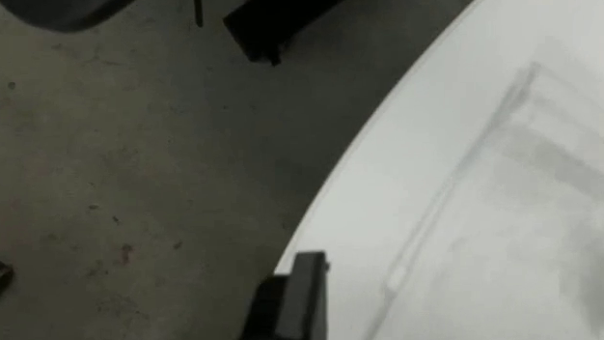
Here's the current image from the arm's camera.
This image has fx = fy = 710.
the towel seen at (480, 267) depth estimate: 29.5 centimeters
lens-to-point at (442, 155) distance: 29.3 centimeters
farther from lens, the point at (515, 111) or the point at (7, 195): The point at (7, 195)
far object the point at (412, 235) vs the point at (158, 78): The point at (158, 78)
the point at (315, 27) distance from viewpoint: 107.8 centimeters
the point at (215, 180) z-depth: 110.8 centimeters
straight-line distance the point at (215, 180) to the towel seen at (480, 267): 83.9 centimeters
